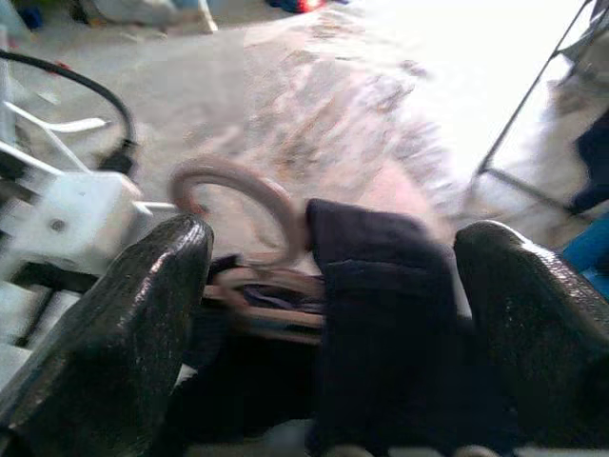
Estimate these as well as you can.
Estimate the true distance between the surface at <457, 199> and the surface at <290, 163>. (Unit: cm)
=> Approx. 50.2 centimetres
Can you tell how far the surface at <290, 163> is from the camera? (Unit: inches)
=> Approx. 46.6 inches
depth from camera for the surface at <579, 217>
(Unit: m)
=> Approx. 1.078 metres
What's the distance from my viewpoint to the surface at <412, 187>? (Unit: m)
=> Approx. 1.140 metres
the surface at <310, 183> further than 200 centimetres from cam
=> No
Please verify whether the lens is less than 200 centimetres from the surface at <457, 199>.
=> Yes
